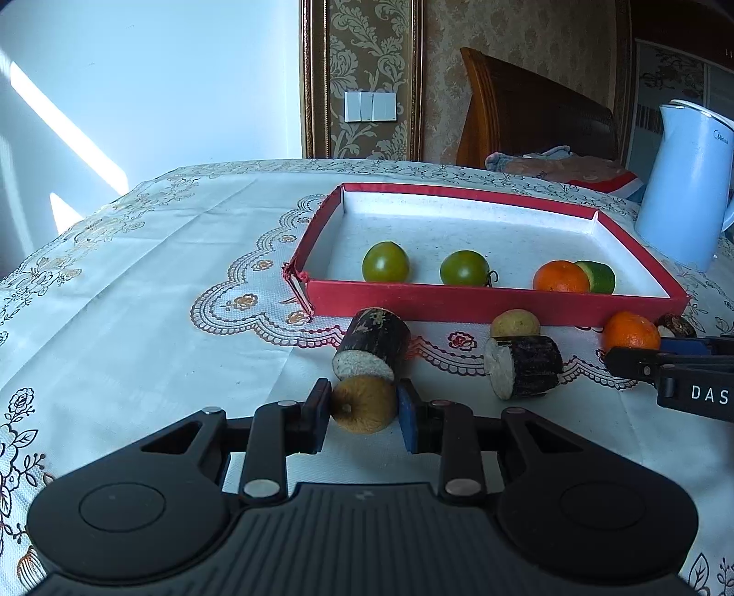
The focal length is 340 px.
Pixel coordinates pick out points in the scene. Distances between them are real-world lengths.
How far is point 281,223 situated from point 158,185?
37.6 cm

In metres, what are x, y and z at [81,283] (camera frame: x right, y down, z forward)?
(-0.286, -0.022, 0.262)

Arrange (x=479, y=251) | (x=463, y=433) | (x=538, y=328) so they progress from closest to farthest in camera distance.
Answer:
(x=463, y=433), (x=538, y=328), (x=479, y=251)

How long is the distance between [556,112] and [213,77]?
5.046ft

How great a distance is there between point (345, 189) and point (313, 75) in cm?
61.3

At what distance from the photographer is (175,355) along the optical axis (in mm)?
192

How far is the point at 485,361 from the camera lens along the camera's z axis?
18.3 centimetres

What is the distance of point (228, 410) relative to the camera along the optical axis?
0.16 m

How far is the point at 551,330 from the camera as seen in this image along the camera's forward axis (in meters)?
0.21

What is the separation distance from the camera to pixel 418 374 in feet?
0.61

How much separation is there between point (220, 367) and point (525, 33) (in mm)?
1782

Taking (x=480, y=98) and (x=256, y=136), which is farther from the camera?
(x=480, y=98)

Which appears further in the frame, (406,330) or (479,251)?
(479,251)

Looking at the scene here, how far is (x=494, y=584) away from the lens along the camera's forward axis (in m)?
0.04

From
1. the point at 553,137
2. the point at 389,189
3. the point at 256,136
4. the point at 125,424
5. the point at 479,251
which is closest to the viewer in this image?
the point at 125,424

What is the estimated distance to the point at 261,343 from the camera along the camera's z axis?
20.4 cm

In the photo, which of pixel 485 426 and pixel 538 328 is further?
pixel 538 328

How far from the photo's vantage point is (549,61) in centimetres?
124.5

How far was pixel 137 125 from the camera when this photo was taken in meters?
0.63

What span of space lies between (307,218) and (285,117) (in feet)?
1.98

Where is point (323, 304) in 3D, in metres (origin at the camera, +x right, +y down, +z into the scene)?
(-0.025, -0.001, 0.213)

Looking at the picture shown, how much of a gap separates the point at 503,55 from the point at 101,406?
1.64m

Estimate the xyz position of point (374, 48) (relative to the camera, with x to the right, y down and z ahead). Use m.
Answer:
(0.032, -0.731, 0.780)
